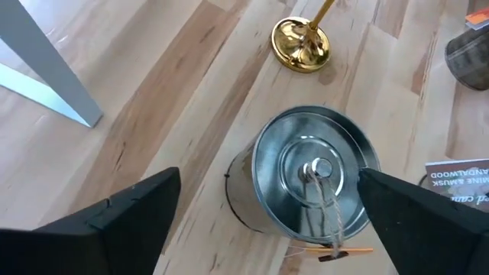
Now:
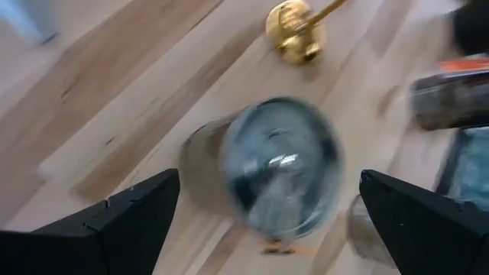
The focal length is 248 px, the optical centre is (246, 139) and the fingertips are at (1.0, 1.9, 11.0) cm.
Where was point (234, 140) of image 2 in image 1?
[256, 159]
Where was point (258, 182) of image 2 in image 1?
[293, 192]
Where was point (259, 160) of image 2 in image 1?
[290, 172]
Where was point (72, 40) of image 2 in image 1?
[115, 115]
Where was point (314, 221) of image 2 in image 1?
[360, 219]
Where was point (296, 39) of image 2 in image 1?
[301, 48]
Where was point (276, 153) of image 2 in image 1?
[305, 161]
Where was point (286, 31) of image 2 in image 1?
[291, 44]
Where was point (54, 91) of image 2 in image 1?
[110, 160]
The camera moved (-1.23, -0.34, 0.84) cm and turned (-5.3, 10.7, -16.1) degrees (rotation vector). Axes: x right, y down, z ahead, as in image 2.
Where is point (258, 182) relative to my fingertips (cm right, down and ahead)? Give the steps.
In image 1: (293, 192)
Lens distortion: small
Corrected for the turn = (293, 192) rotated by (5.3, -10.7, 16.1) degrees = (233, 172)
Parallax in x = 233 - 258 = -25 px
Pixels from centre = 233 - 246 = -13 px
Depth = (focal length · move right - pixels from centre · move ahead) / parallax = (248 · (-1.23) - (-13) · 0.84) / (-25) = (-305.04 - (-10.92)) / (-25) = -294.12 / (-25) = 11.8 cm
Right of the camera = (x - centre x) · depth / focal length = (258 - 246) · 11.8 / 248 = 0.6 cm
Down from the camera = (y - centre y) · depth / focal length = (182 - 139) · 11.8 / 248 = 2.0 cm
From the fingertips = (right, down, depth) - fingertips = (0.6, 2.0, 11.8) - (1.0, 1.9, 11.0) = (-0.4, 0.1, 0.8) cm
Between the fingers? maybe
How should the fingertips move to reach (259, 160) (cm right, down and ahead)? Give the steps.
In image 1: (290, 172)
Lens distortion: small
Corrected for the turn = (290, 172) rotated by (5.3, -10.7, 16.1) degrees = (236, 153)
Parallax in x = 236 - 259 = -23 px
Pixels from centre = 236 - 246 = -10 px
Depth = (focal length · move right - pixels from centre · move ahead) / parallax = (248 · (-1.23) - (-10) · 0.84) / (-23) = (-305.04 - (-8.4)) / (-23) = -296.64 / (-23) = 12.9 cm
Right of the camera = (x - centre x) · depth / focal length = (259 - 246) · 12.9 / 248 = 0.7 cm
Down from the camera = (y - centre y) · depth / focal length = (160 - 139) · 12.9 / 248 = 1.1 cm
From the fingertips = (right, down, depth) - fingertips = (0.7, 1.1, 12.9) - (1.0, 1.9, 11.0) = (-0.3, -0.8, 1.9) cm
Between the fingers? no
